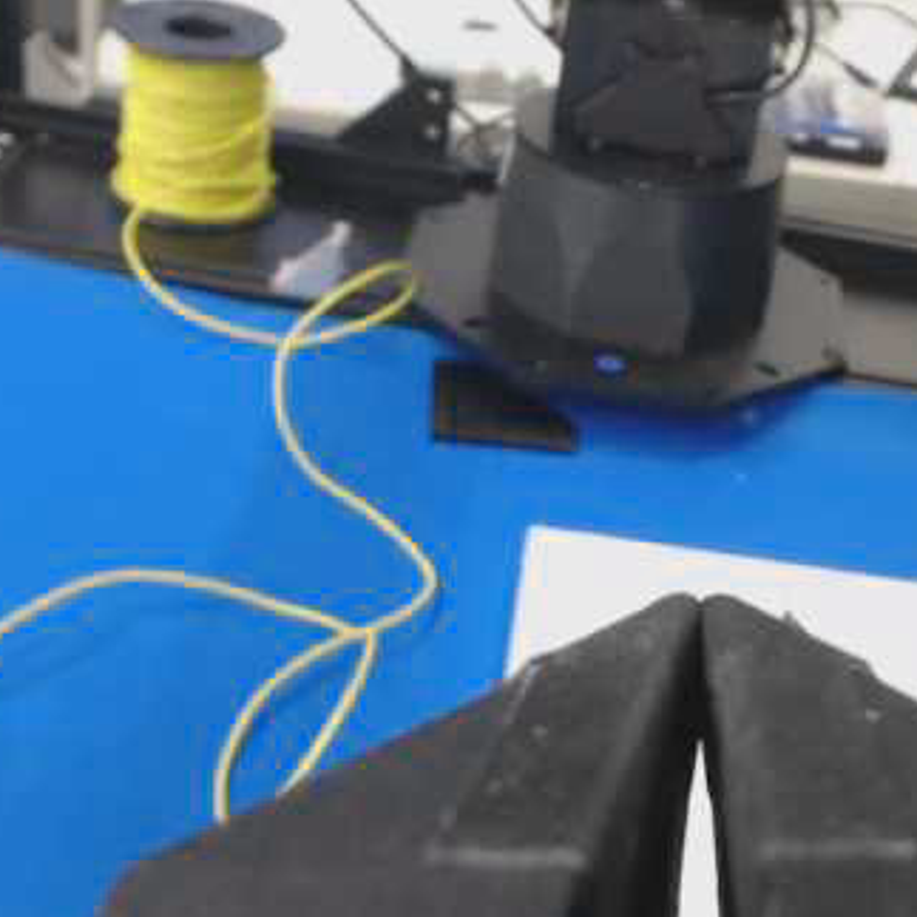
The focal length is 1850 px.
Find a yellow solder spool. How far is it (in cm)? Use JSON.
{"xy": [200, 114], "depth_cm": 78.8}
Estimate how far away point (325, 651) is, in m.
0.56
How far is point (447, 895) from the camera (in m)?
0.08
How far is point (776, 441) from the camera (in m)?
0.73
